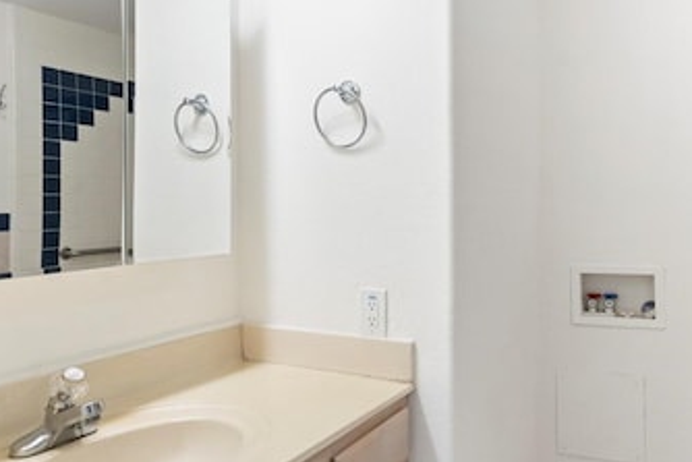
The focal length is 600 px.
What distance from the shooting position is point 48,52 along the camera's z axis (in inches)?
54.8

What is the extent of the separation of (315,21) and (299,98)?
0.68ft

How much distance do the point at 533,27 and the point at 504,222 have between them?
0.76 meters

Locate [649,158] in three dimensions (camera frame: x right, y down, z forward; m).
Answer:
(1.04, -0.25, 1.92)

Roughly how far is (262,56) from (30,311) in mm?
853

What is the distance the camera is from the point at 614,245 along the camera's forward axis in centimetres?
200

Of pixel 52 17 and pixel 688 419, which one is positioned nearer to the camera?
pixel 52 17

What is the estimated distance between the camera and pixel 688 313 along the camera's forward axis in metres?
1.86

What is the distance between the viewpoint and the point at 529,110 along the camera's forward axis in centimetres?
201

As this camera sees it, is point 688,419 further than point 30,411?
Yes

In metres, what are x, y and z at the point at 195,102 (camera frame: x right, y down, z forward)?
(-0.38, -0.34, 1.68)

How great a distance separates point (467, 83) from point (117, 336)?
1032 millimetres

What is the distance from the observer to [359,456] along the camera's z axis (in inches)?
51.1

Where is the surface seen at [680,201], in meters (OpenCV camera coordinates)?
(1.12, -0.10, 1.86)

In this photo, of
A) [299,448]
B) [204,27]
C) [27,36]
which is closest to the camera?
[299,448]

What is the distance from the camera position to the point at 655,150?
6.26 feet

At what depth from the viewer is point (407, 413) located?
1482mm

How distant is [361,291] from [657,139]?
45.8 inches

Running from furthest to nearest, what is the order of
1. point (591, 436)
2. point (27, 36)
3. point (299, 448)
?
1. point (591, 436)
2. point (27, 36)
3. point (299, 448)

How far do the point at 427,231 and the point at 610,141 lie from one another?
37.2 inches

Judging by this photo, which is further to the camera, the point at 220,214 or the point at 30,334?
the point at 220,214

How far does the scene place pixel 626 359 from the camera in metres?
1.99

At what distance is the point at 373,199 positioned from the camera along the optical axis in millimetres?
1554
